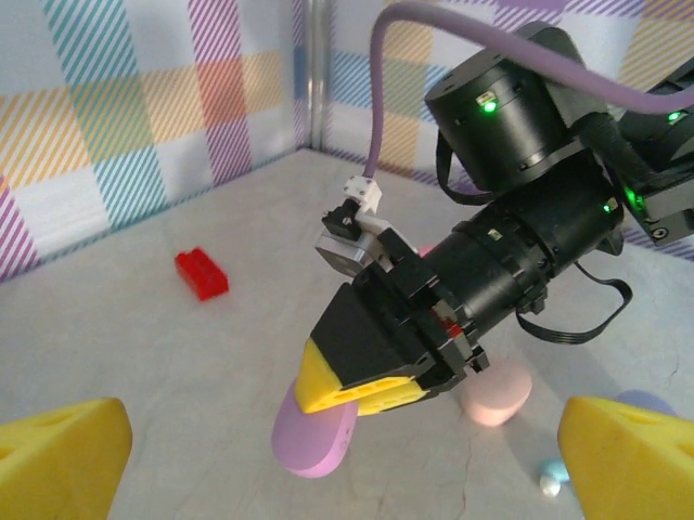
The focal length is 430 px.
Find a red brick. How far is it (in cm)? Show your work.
Position in the image: (202, 273)
Opposite edges: (188, 284), (216, 263)
Size in pixels = sqrt((216 - 188)^2 + (284 - 263)^2) = 35 px
Actual size ≈ 3.5 cm
Depth = focal length * actual size / size in pixels = 430 * 3.5 / 35 = 43.0 cm
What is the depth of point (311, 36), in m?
0.729
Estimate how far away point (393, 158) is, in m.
0.789
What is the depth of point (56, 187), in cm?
46.9
